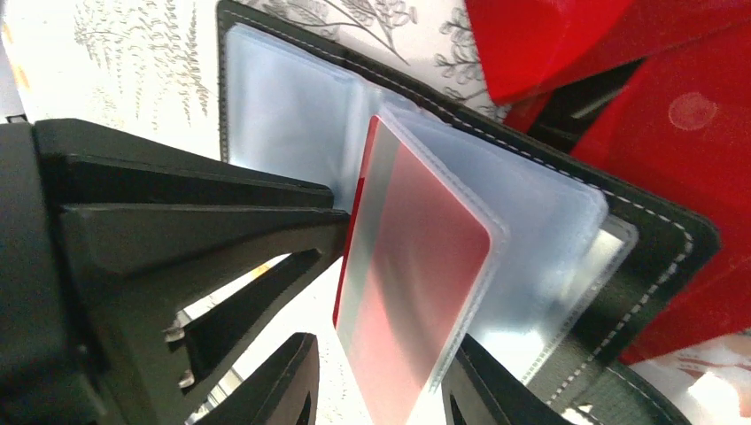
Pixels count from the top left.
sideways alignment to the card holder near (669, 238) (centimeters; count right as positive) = 5.5
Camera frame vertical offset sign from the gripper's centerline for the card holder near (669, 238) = up
